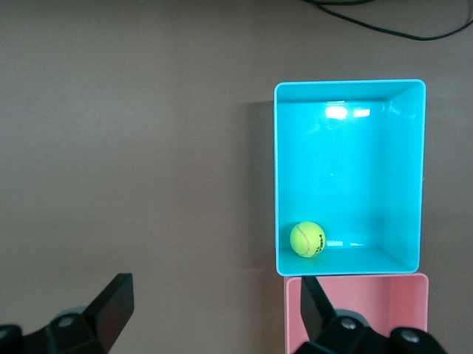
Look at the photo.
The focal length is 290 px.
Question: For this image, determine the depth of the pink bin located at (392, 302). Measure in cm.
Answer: 57.7 cm, roughly.

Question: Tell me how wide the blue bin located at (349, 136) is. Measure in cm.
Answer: Close to 24.9 cm.

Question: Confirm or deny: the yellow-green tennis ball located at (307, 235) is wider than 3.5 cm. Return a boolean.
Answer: True

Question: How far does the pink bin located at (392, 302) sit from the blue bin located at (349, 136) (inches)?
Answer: They're about 13.7 in apart.

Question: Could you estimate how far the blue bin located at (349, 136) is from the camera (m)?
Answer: Roughly 0.556 m from the viewpoint.

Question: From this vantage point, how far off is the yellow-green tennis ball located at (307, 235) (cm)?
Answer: It's roughly 51.3 cm from the lens.

